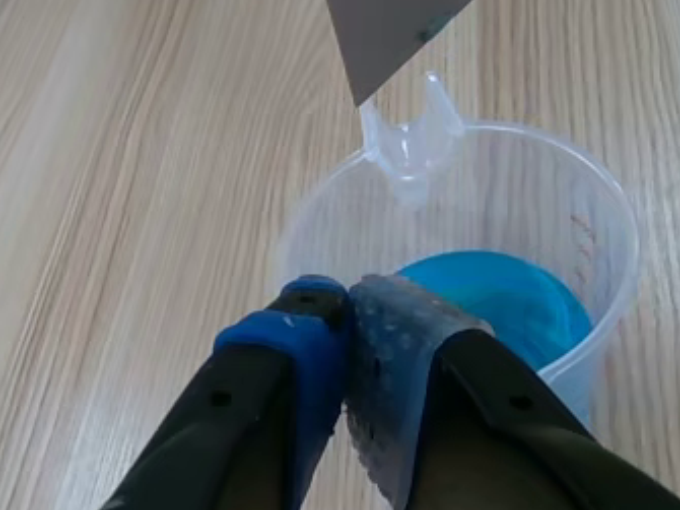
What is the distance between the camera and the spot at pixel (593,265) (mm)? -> Roughly 236 millimeters.
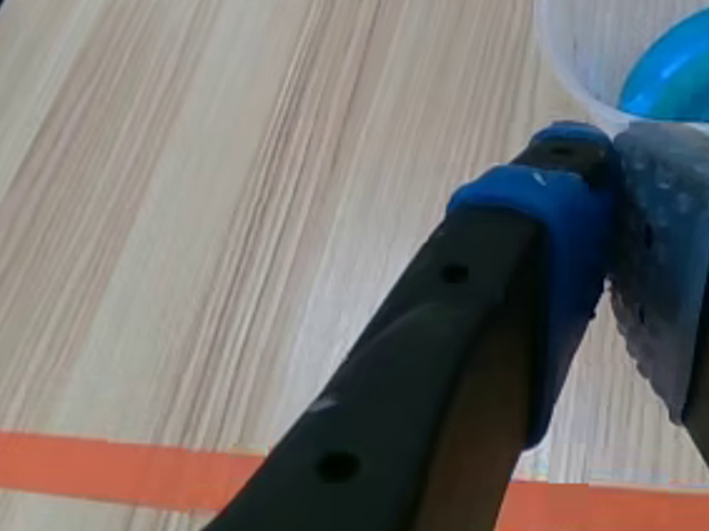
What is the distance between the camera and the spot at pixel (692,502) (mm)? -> Roughly 252 millimeters.
